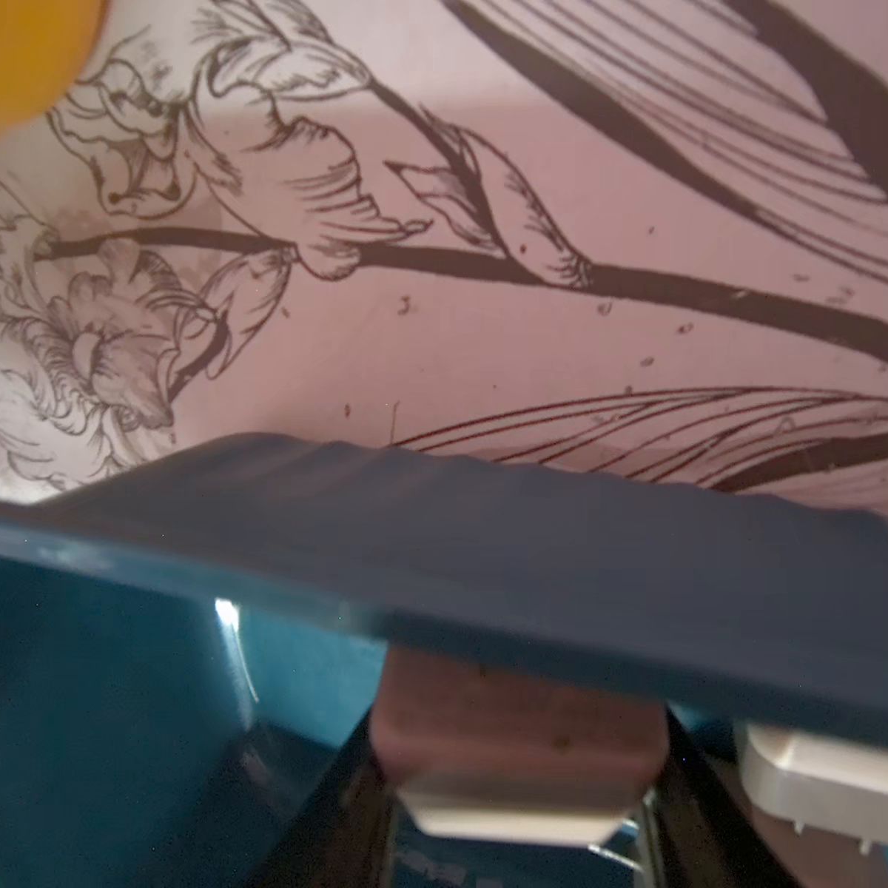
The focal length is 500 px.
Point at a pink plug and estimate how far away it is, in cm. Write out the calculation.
Pixel: (516, 738)
Edge pixels: (370, 731), (644, 790)
Span in the image = √((644 - 370)² + (790 - 731)²) = 280 px
Actual span ≈ 3.7 cm
Distance = focal length · actual span / span in the image = 500 · 3.7 / 280 = 6.6 cm
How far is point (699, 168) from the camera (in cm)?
9.0
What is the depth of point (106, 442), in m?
0.152
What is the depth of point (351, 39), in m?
0.098
